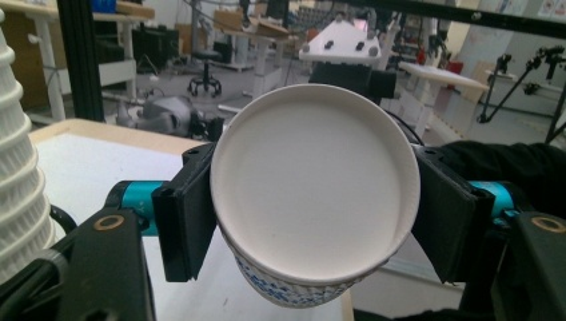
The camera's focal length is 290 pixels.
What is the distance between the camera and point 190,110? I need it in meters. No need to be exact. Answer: about 2.0 m
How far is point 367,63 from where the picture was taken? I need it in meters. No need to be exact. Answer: about 0.2 m
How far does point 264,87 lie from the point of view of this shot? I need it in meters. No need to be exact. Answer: about 3.0 m
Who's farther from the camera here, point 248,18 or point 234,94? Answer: point 234,94
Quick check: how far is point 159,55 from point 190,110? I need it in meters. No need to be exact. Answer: about 2.2 m
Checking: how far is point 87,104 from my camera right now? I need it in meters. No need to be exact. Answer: about 1.2 m
